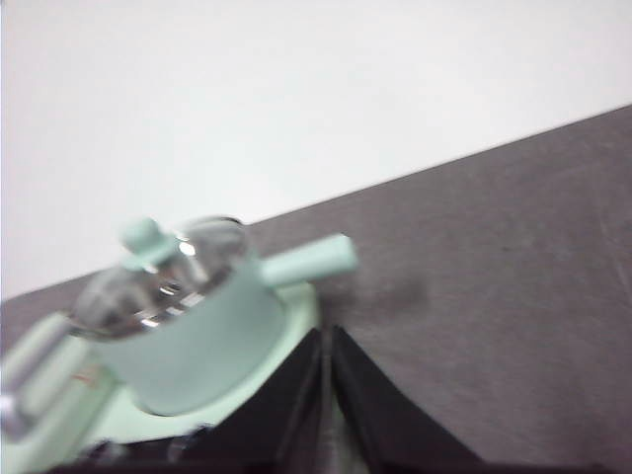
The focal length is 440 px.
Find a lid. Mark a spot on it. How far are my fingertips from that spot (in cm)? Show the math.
Where the fingertips would meet: pixel (327, 342), depth ≈ 12.3 cm
Lid: pixel (172, 269), depth ≈ 36.6 cm
Forward = object depth - fingertip depth = 36.6 - 12.3 = 24.3 cm
Right of the fingertips ≈ -12.5 cm
Down from the fingertips ≈ -0.2 cm
Straight-line distance = √(forward² + right² + down²) = √(24.3² + (-12.5)² + (-0.2)²) = 27.3 cm
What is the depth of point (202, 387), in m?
0.345
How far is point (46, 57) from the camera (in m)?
0.731
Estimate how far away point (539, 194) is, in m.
0.542
